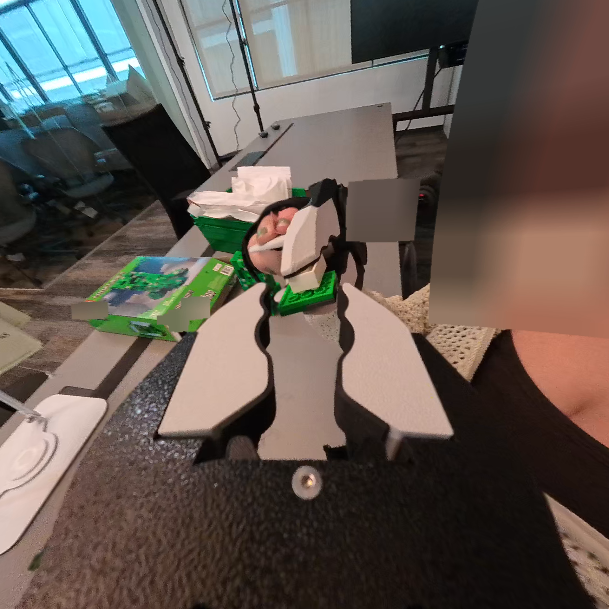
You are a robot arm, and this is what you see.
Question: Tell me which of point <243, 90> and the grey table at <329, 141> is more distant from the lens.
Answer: point <243, 90>

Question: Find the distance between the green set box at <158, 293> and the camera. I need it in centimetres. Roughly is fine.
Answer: 60 centimetres

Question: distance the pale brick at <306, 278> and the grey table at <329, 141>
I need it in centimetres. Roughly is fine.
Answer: 130 centimetres

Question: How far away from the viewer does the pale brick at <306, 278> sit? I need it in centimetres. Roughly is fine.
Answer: 14 centimetres

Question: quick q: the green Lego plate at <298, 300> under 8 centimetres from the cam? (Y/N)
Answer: N

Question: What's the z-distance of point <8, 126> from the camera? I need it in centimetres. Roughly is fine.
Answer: 358 centimetres

